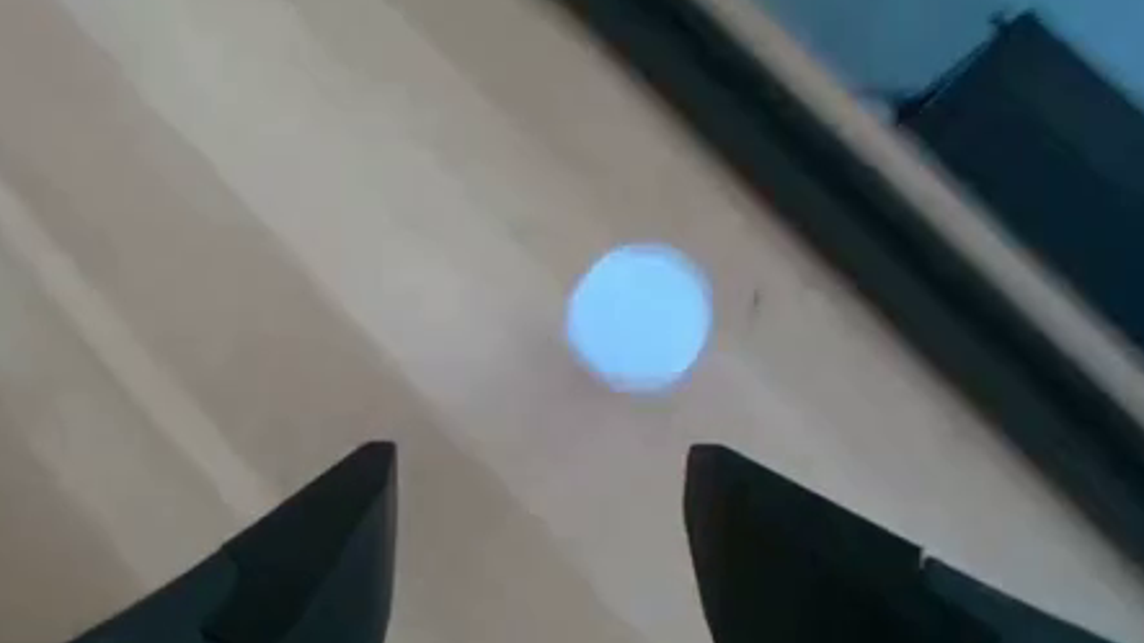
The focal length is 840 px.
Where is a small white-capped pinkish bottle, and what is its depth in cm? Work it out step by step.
Pixel: (639, 316)
Opposite edges: (637, 244), (637, 393)
Apparent size = 393 − 244 = 149 px
Physical size ≈ 2.9 cm
Depth = focal length × physical size / apparent size = 840 × 2.9 / 149 = 16.3 cm
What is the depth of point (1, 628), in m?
0.236
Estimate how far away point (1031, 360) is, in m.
0.195
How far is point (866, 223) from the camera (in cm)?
20.2
